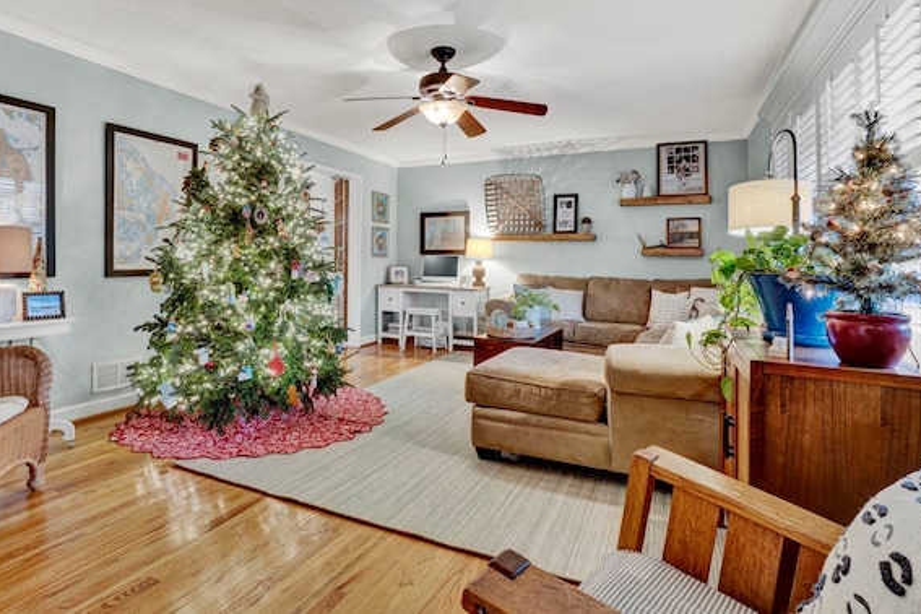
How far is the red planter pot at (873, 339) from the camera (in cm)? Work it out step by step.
Endpoints: (827, 336), (911, 341)
Real span ≈ 19.9 cm
Span in pixels = √((911 - 827)² + (341 - 336)²) = 84 px
Focal length ≈ 510 px
Distance = focal length × real span / span in pixels = 510 × 19.9 / 84 = 120.8 cm
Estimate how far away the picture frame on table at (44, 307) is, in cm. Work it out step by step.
Endpoints: (22, 305), (65, 305)
Real span ≈ 25.8 cm
Span in pixels = 65 - 22 = 43 px
Distance = focal length × real span / span in pixels = 510 × 25.8 / 43 = 306.0 cm
